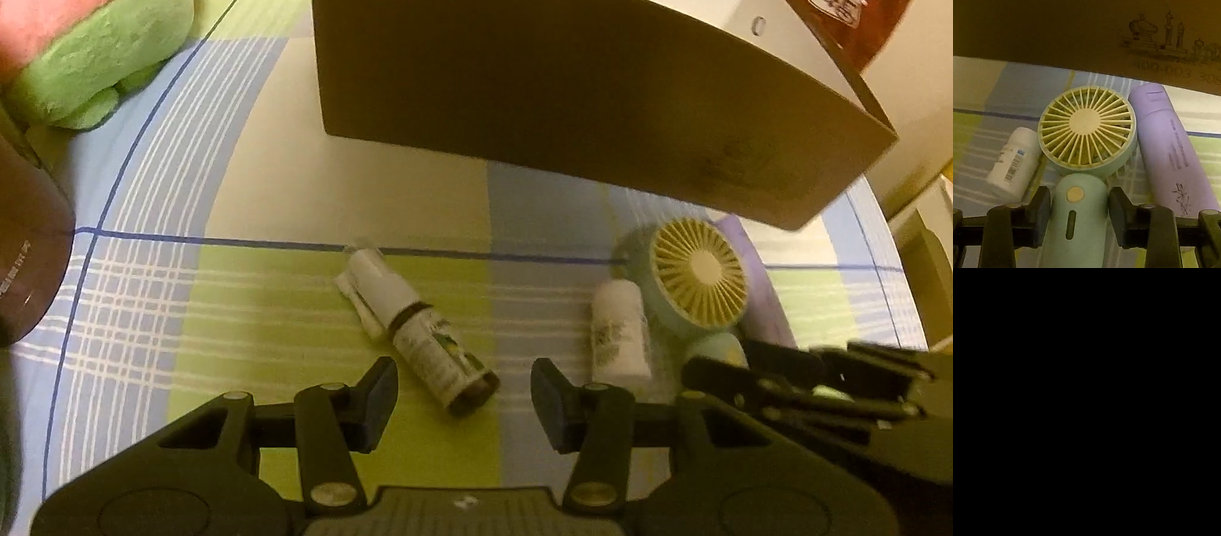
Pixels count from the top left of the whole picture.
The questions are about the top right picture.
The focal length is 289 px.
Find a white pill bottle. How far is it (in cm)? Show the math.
Pixel: (1014, 162)
Endpoints: (997, 156), (1033, 175)
Span in pixels = √((1033 - 997)² + (175 - 156)²) = 41 px
Physical span ≈ 2.7 cm
Depth = focal length · physical span / span in pixels = 289 · 2.7 / 41 = 19.0 cm
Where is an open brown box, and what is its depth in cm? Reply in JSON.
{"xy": [1111, 12], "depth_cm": 17.9}
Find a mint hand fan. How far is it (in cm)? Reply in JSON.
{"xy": [1086, 128], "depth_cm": 15.4}
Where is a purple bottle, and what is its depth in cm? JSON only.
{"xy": [1172, 150], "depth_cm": 17.1}
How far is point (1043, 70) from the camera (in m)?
0.26
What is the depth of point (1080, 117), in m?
0.16
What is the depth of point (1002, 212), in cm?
9.0
